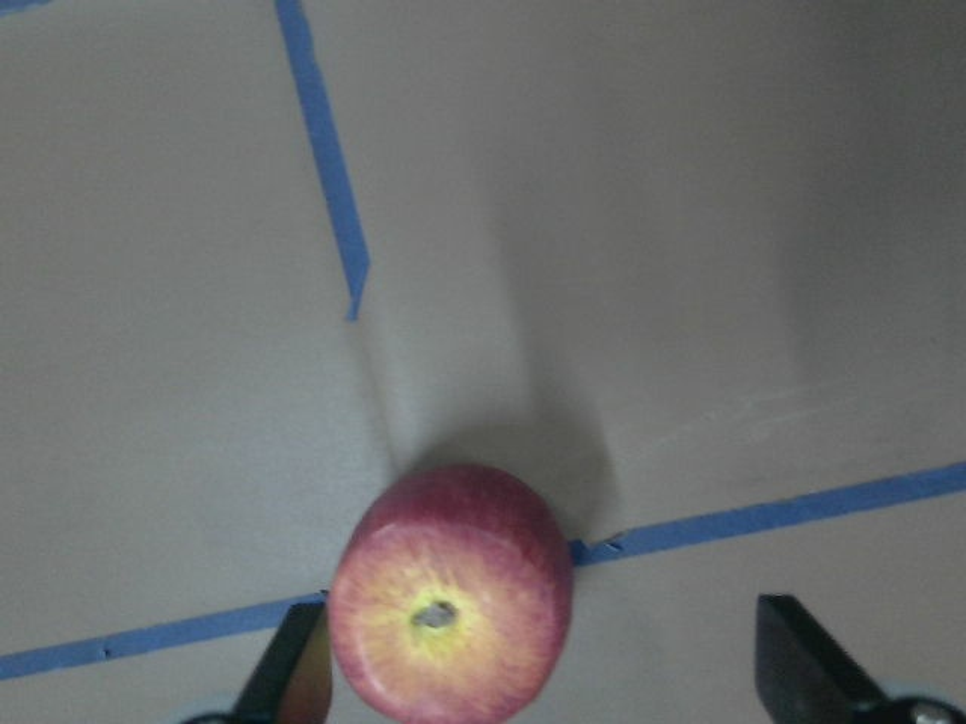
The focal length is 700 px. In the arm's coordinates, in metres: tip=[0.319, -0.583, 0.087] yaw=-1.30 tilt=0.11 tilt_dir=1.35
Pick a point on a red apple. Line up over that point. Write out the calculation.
Red apple: at (449, 592)
Spot straight below the gripper: (541, 562)
Error right in the image ≈ -0.026 m
Error up in the image ≈ -0.007 m
Image right, in the arm's axes = (cos(yaw), sin(yaw)) = (cos(-1.30), sin(-1.30)) = (0.267, -0.964)
Image up, in the arm's axes = (-sin(yaw), cos(yaw)) = (0.964, 0.267)
Move = error right × image right + error up × image up = -0.026 × (0.267, -0.964) + (-0.007) × (0.964, 0.267) = (-0.014, 0.023) m
Goal = tip + move = (0.319, -0.583) + (-0.014, 0.023) = (0.305, -0.560) m
Distance to move = √((-0.014)² + 0.023²) = 0.027 m
Lined up to begin with (within 0.02 m)? 0.027 ≥ 0.02, so no
